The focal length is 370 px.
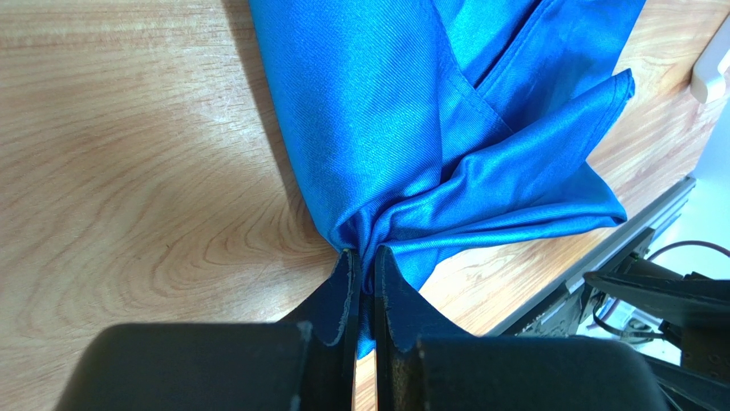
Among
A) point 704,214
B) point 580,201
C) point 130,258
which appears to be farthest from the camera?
point 704,214

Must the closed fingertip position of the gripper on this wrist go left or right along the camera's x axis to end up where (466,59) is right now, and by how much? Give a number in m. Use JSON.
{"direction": "right", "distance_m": 0.041}

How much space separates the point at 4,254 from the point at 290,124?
75 mm

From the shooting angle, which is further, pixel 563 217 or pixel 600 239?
pixel 600 239

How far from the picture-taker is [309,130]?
11.2 centimetres

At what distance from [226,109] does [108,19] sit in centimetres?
3.2

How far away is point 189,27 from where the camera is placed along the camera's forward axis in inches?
3.54

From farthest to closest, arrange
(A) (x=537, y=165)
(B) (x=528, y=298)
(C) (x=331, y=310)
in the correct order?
(B) (x=528, y=298) > (A) (x=537, y=165) > (C) (x=331, y=310)

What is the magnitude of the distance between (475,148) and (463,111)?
21 mm

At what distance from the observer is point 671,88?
1.150 ft

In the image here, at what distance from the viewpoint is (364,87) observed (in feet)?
0.38

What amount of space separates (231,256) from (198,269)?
0.035 ft

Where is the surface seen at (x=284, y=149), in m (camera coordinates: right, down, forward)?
(-0.028, -0.019, 0.120)

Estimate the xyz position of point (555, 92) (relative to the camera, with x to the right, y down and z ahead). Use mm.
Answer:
(101, -63, 200)

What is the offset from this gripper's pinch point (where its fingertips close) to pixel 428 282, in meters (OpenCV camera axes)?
(0.034, 0.023, 0.062)

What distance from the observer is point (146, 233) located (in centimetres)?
10.3

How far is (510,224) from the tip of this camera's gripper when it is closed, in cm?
8.6

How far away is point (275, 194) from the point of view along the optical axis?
124 millimetres

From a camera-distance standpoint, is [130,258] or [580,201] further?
[580,201]

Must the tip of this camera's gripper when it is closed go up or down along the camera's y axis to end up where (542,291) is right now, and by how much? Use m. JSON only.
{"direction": "down", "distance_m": 0.063}

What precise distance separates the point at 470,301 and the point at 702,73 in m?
0.34

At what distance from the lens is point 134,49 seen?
0.279ft

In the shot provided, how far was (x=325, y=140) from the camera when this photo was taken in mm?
115

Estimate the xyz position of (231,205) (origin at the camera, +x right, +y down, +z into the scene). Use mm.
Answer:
(-44, -1, 116)

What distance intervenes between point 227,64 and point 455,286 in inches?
7.30

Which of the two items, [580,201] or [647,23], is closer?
[580,201]

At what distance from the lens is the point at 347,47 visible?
0.11 metres
